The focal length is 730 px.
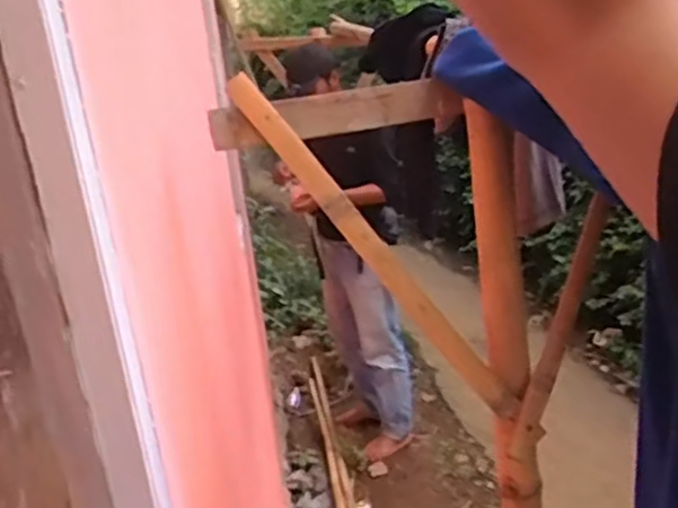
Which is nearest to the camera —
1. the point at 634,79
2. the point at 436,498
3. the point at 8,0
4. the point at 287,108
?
the point at 634,79

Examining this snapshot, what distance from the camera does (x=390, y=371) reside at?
8.762 ft

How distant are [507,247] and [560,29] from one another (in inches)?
25.09

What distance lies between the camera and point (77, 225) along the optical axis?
1.517 feet

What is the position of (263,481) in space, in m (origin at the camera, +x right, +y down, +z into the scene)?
(-0.242, 0.733, 2.364)

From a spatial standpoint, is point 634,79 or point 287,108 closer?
point 634,79

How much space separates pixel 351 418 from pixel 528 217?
177.3 centimetres

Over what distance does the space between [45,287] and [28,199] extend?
56 millimetres

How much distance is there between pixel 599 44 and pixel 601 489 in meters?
2.509

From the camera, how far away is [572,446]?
2.670 m

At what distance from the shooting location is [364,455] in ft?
8.627

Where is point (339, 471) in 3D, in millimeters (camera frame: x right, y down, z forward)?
(1, 759, 2548)

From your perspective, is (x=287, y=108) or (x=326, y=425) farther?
(x=326, y=425)

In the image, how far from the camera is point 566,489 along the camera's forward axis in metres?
2.470

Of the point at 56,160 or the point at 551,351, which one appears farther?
the point at 551,351

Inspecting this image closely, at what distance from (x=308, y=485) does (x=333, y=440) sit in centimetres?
24.2

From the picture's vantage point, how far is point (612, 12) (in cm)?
28.0

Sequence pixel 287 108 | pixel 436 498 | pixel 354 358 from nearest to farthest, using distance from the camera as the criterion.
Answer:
pixel 287 108
pixel 436 498
pixel 354 358

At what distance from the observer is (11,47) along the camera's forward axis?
42.7 cm

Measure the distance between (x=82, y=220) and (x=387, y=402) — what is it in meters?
2.392

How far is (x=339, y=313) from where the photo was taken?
2.711 m

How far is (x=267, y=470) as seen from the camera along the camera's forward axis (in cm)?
247.2

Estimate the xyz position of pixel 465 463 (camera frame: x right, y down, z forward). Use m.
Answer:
(0.454, 0.751, 2.595)
